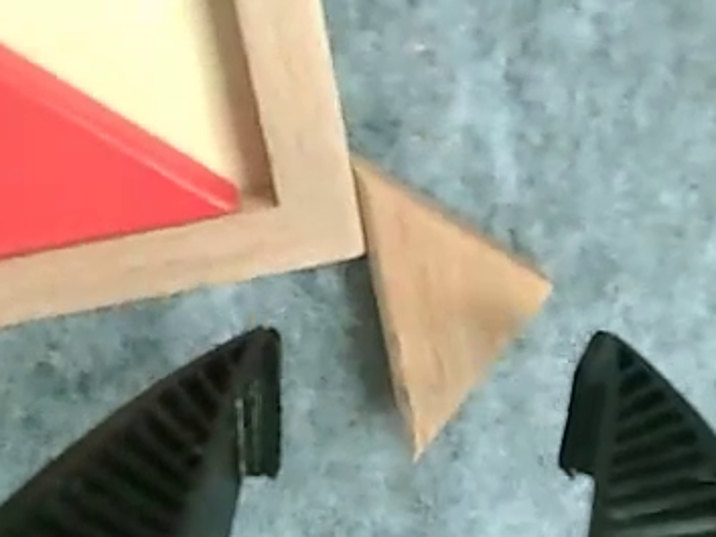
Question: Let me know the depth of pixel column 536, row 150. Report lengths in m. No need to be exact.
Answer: Approx. 0.13 m.

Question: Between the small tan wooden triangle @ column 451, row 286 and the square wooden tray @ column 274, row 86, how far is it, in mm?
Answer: Approx. 38 mm.

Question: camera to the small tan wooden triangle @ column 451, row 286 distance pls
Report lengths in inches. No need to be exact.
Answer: Approx. 5 in.

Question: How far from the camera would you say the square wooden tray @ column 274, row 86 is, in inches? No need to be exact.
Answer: Approx. 4 in.

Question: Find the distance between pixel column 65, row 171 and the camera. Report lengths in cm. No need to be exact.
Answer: Approx. 11 cm.

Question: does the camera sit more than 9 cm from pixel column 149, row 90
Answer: Yes.

